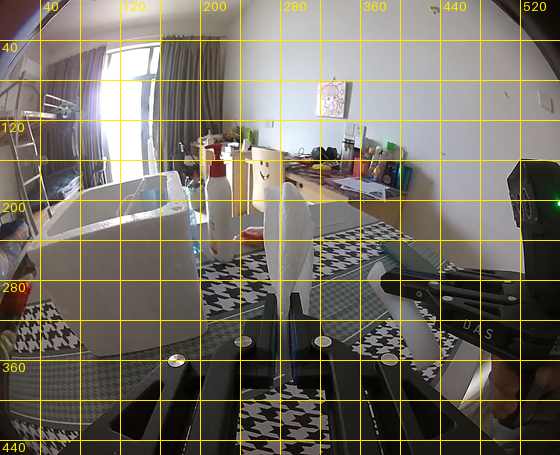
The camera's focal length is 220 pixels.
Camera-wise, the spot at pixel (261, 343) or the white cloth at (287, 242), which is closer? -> the spot at pixel (261, 343)
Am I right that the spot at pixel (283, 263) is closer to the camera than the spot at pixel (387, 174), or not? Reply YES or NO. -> YES
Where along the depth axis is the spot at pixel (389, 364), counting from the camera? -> 64mm
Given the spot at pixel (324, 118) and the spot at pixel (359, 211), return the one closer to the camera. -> the spot at pixel (359, 211)
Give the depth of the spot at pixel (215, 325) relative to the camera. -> 254mm
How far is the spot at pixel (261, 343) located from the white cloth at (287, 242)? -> 61mm
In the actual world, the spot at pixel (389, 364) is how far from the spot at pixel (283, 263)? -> 76mm
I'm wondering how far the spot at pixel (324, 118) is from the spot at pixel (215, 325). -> 1690mm
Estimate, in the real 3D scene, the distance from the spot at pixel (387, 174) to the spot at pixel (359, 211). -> 649mm
